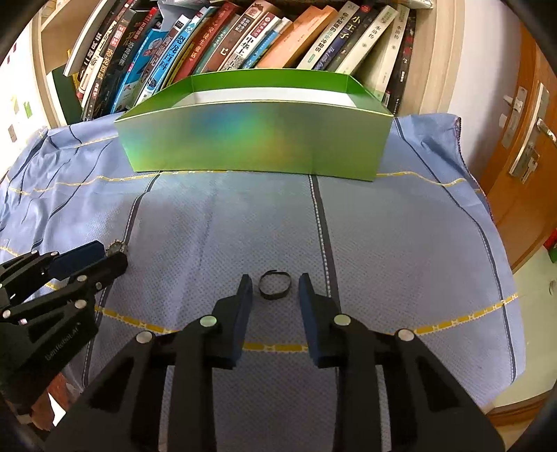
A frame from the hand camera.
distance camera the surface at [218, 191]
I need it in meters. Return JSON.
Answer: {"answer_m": 0.185}
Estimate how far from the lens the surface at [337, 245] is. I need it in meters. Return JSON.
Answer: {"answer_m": 0.148}
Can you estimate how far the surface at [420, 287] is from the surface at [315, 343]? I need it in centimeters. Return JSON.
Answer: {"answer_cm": 9.7}
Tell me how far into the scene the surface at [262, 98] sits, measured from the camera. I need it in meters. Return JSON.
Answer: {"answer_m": 0.313}
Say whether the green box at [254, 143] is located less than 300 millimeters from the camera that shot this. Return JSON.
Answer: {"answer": true}
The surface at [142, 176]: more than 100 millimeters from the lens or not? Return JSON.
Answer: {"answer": true}
